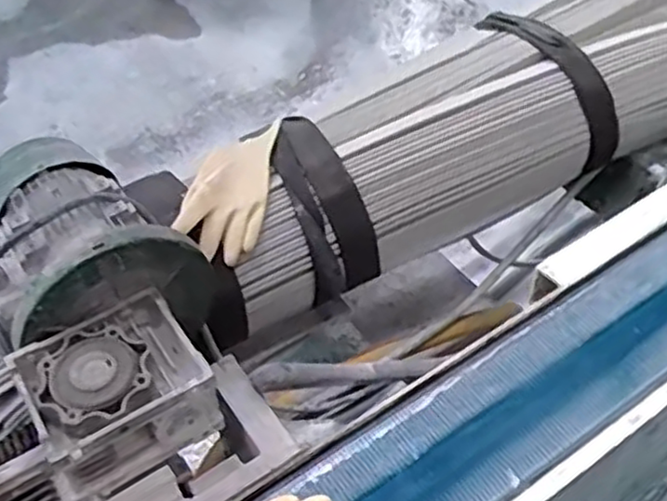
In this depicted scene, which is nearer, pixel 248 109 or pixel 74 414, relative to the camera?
pixel 74 414

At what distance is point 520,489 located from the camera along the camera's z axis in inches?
24.11

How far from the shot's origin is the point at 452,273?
1.200 meters

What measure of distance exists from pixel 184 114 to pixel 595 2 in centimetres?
109.0

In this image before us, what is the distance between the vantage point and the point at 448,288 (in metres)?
1.204

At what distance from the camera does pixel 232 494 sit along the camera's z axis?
0.641 metres

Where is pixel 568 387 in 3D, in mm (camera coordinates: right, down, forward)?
(212, 124, 672)

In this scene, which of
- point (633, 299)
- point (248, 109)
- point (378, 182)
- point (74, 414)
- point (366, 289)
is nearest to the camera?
point (74, 414)

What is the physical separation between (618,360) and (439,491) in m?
0.213

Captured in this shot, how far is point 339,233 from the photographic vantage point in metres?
0.900

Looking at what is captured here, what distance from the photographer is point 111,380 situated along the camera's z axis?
587 millimetres

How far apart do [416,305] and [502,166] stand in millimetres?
288

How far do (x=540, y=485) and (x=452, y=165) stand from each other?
1.454 ft

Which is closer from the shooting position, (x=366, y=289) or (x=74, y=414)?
(x=74, y=414)

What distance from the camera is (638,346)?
0.696 m

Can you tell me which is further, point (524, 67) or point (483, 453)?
point (524, 67)

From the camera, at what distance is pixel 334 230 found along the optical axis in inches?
35.37

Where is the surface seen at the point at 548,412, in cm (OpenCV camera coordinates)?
(19.0, 14.3, 65.7)

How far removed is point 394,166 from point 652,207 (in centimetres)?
30.0

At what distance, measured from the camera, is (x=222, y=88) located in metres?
1.885

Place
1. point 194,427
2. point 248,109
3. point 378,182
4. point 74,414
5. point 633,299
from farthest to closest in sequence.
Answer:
point 248,109, point 378,182, point 633,299, point 194,427, point 74,414

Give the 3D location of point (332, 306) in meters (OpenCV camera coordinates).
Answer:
(-0.001, 0.077, 1.009)

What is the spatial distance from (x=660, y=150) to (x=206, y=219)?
2.148ft
